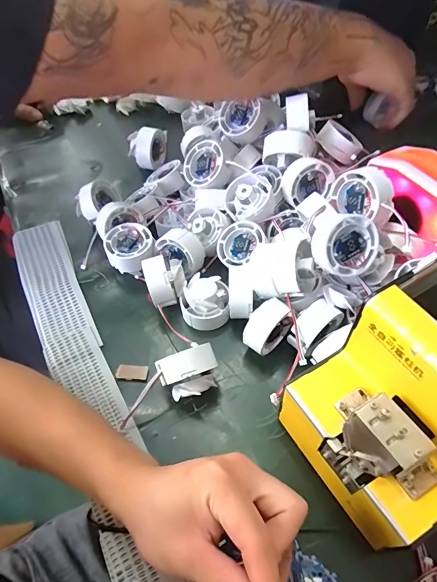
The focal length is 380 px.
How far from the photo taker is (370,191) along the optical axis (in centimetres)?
35.8

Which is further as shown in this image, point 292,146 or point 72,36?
point 292,146

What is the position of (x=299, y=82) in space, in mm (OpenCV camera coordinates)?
(92, -234, 464)

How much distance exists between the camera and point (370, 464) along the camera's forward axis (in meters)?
0.234

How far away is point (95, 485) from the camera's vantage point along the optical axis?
238mm

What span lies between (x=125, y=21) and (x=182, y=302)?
0.252 meters

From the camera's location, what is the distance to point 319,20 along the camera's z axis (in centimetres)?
42.9

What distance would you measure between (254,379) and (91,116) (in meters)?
0.572

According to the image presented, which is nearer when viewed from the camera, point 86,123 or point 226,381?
point 226,381

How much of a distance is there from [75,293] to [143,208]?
0.131 meters

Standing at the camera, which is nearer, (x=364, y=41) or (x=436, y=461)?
(x=436, y=461)

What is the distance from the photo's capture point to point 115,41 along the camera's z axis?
0.358 metres

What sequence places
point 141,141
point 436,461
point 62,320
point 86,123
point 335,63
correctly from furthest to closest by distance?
1. point 86,123
2. point 141,141
3. point 335,63
4. point 62,320
5. point 436,461

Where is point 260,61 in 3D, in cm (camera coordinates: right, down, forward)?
(4.2, -22.8, 41.3)

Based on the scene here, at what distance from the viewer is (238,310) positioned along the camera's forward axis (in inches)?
14.97

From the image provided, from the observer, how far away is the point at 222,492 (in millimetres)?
198

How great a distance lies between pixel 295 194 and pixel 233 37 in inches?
6.27

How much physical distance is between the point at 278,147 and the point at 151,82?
0.148 metres

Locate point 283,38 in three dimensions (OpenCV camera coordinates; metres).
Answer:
(0.064, -0.248, 0.411)

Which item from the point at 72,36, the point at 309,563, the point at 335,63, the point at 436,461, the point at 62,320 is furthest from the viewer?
the point at 335,63

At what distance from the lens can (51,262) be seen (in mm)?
482

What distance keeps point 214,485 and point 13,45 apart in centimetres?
40.6

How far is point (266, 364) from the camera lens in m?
0.376
